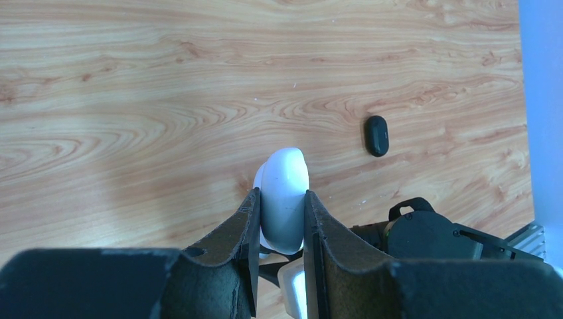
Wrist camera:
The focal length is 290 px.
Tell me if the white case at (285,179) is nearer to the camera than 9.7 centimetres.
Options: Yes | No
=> No
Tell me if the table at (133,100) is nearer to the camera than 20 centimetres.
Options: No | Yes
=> No
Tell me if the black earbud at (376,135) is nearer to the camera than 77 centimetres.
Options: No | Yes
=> Yes
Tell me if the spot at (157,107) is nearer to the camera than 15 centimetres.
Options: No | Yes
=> No
